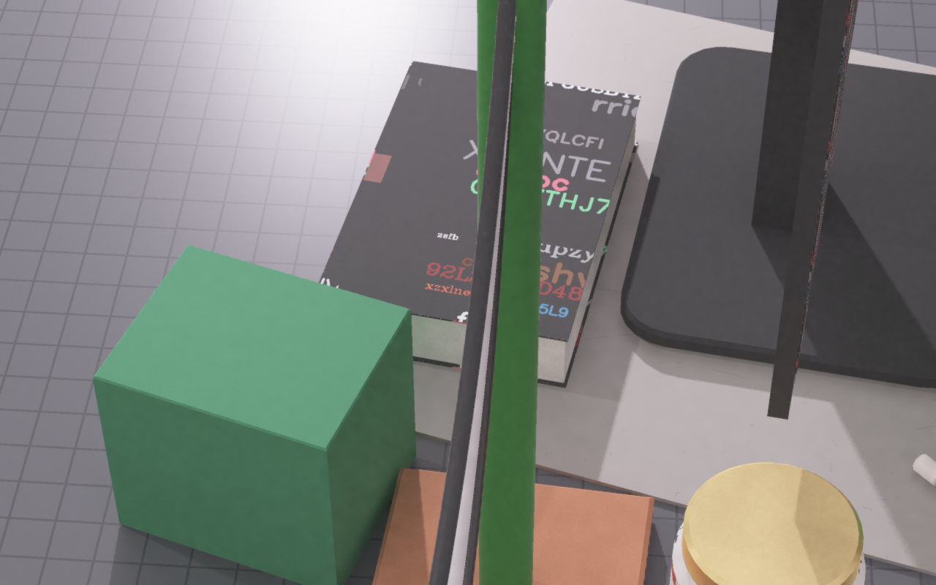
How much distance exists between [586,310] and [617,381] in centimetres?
4.7

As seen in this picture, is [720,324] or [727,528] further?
[720,324]

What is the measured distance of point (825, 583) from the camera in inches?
31.63

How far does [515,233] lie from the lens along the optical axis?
2.502ft

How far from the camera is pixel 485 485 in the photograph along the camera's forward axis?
86.5 cm

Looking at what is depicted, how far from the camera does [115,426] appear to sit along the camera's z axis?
0.920 metres

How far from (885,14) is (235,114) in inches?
14.27

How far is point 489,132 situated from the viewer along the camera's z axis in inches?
27.59

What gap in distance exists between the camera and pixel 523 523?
2.881 feet

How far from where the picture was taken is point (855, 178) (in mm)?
1108

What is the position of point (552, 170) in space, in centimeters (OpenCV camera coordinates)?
(4.1, -6.0, 108.1)

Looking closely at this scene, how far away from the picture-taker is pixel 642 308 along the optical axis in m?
1.045

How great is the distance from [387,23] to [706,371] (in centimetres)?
30.6

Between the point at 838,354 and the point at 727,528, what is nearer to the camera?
the point at 727,528

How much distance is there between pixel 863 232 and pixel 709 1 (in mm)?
209

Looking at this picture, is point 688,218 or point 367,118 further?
point 367,118

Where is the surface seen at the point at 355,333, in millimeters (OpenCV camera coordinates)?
(-47, 17, 919)
